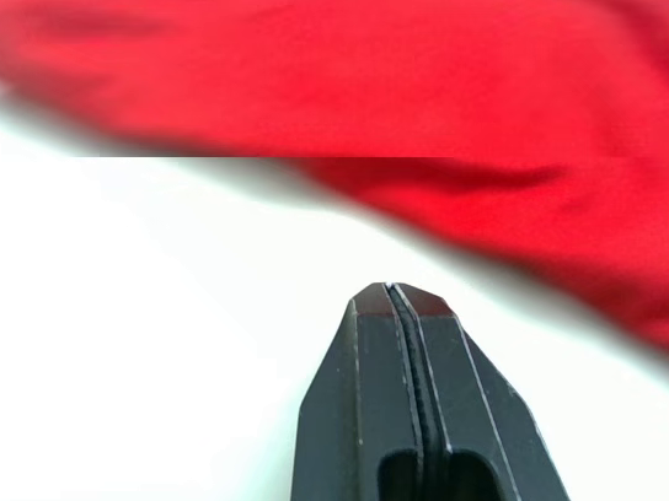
What is the true 3D distance from pixel (47, 145) to pixel (572, 313) in cm? Tell me briefly.
Answer:
About 15.0 cm, straight-line.
Say the depth of pixel (572, 313). Give it in cm. Tell me briefly.
Answer:
Close to 10.9 cm.
Which object, pixel (378, 371) or pixel (525, 275), has more distance to the camera? Tell me briefly.
Answer:
The more distant is pixel (525, 275).
How far into the scene is pixel (561, 181), counting from the camera in cm? Tell me briefly.
Answer:
Approximately 12.1 cm.
